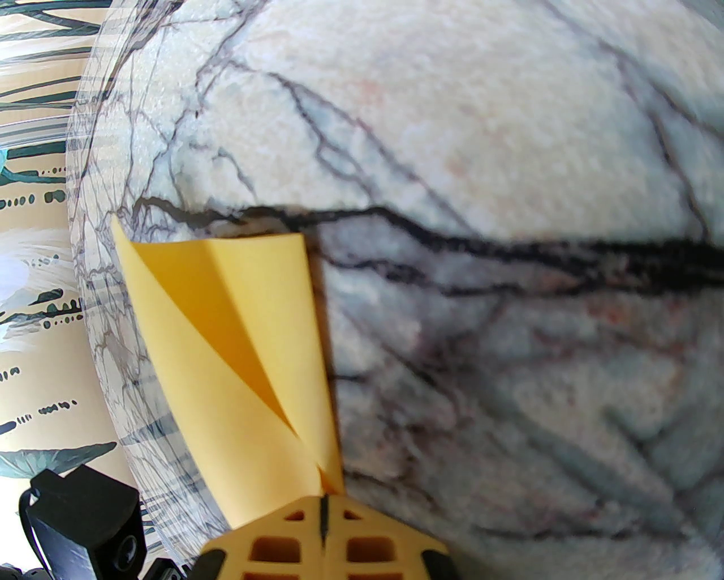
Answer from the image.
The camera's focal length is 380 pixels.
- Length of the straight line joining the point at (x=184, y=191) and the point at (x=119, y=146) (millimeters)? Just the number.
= 107
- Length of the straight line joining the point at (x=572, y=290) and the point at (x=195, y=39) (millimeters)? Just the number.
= 128
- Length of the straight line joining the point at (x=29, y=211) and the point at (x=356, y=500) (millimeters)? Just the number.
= 669
